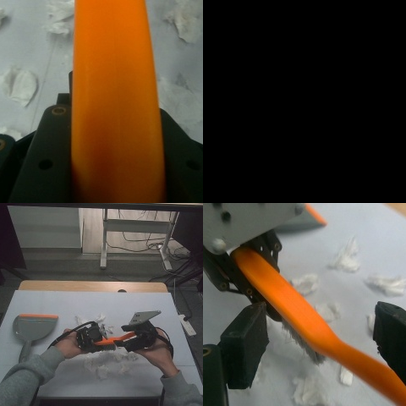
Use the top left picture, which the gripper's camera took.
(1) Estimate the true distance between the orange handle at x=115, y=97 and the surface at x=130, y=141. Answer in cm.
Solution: My estimate is 1.5 cm.
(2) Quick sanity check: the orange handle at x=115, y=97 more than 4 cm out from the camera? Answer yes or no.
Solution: Yes
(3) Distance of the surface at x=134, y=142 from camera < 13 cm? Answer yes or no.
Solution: Yes
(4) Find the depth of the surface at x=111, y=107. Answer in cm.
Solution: That's 6.3 cm.
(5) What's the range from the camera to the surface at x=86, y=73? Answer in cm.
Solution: 6.6 cm or so.
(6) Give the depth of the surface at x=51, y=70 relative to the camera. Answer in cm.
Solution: Its depth is about 17.1 cm.
